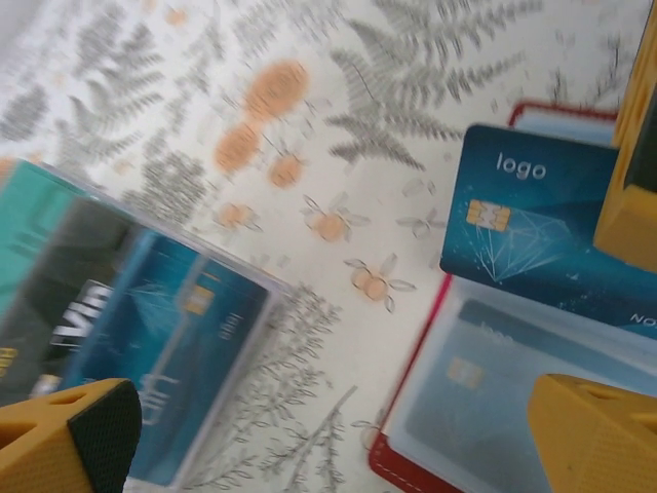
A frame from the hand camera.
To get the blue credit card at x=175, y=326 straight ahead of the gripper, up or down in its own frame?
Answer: down
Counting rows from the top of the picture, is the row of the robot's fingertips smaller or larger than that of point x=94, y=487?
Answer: smaller
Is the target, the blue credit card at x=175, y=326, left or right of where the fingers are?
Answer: left
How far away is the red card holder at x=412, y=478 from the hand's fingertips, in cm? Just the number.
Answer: 7.1
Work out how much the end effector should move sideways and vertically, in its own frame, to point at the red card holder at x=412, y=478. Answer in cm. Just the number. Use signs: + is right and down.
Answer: 2.9, 6.1
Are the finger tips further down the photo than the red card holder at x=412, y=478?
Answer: no
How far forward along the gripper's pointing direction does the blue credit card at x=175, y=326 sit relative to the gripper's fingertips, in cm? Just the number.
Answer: 6.4
